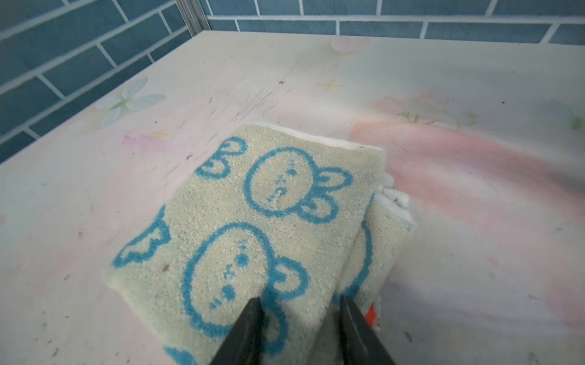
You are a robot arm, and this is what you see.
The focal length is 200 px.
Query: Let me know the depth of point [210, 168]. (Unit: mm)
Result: Roughly 149 millimeters.
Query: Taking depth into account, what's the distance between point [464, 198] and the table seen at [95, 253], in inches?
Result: It's about 10.4 inches.
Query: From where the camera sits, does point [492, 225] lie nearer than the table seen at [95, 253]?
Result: yes
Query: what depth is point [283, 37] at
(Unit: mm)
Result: About 344 millimeters from the camera.
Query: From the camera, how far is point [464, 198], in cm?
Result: Its depth is about 13.3 centimeters.
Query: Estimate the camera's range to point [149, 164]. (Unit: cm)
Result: I'd estimate 20.6 centimeters.
